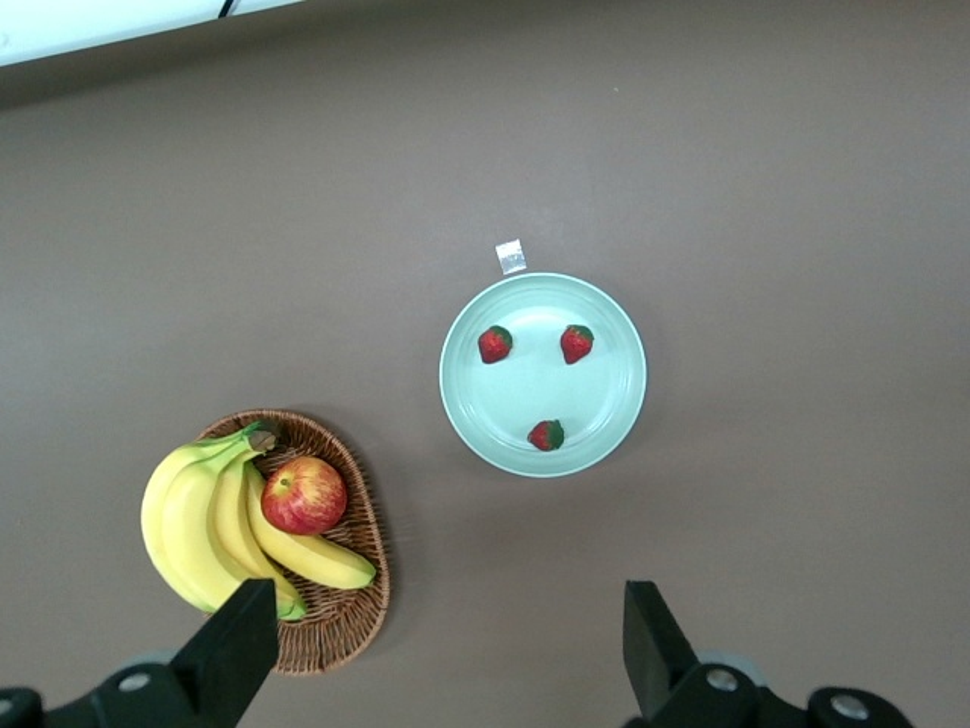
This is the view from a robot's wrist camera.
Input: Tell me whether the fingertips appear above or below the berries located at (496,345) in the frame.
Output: Below
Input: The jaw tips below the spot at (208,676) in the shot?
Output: No
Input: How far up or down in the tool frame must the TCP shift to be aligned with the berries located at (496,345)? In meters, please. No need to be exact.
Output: Up 0.05 meters
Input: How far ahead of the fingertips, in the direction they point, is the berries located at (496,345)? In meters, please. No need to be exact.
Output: 0.41 meters
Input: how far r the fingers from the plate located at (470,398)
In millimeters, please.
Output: 423 millimeters
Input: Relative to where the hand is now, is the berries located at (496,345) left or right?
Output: Right
